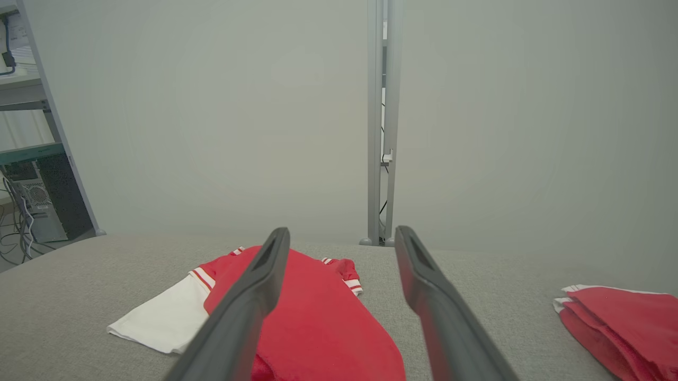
From the lens, the spot at <504, 266> is about forty centimetres away.
From the lens, the spot at <189, 293> is about thirty-four centimetres away.
From the lens, the spot at <260, 200> is about seventy-eight centimetres away.
